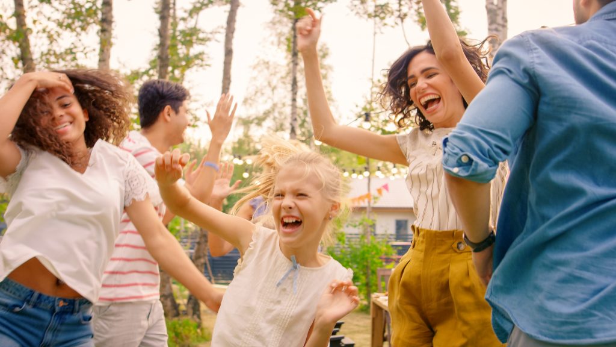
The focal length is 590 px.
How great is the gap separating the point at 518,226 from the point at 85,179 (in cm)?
157

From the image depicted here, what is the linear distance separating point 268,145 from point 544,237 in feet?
5.99

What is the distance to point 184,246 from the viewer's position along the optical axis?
21.9 m

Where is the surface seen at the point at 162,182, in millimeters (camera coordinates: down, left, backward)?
(31, 524, -2115)

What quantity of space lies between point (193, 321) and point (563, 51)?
8.02 metres

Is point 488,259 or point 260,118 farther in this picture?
point 260,118

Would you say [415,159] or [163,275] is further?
[163,275]

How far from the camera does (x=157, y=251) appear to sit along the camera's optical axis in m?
2.45

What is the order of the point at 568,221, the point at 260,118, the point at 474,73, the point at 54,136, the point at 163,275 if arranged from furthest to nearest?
the point at 260,118
the point at 163,275
the point at 54,136
the point at 474,73
the point at 568,221

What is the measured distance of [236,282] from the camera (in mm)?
2279

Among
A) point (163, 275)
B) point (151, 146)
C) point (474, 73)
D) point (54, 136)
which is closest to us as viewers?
point (474, 73)

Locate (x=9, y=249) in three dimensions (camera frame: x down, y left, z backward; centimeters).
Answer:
(25, 99, -194)

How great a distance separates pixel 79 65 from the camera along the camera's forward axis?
855cm

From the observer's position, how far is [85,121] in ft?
7.98

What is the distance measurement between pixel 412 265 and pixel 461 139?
1107 millimetres

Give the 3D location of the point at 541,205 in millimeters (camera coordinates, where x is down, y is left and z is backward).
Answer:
(62, -446, -1122)

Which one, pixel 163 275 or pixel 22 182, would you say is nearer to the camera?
pixel 22 182

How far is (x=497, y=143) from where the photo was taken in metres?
1.04

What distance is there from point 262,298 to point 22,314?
82 cm

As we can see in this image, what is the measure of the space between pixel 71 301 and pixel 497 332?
1474 millimetres

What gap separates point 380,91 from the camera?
8.88 feet

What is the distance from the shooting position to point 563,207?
1082 mm

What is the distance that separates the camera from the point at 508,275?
115cm
